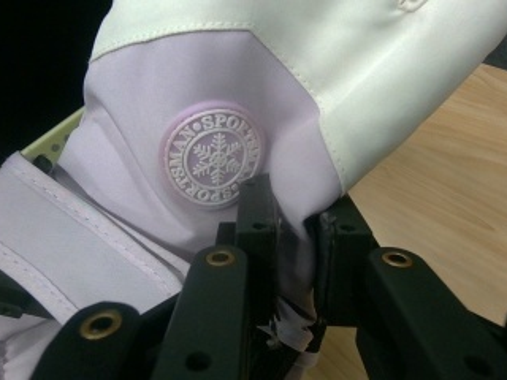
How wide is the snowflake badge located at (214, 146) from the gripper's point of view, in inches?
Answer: Approx. 0.8 inches
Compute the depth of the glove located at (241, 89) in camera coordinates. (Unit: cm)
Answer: Approx. 8.1 centimeters
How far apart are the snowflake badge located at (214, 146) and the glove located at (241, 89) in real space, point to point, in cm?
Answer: Approx. 1.5 centimeters
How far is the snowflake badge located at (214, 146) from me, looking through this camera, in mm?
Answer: Approx. 84 millimeters
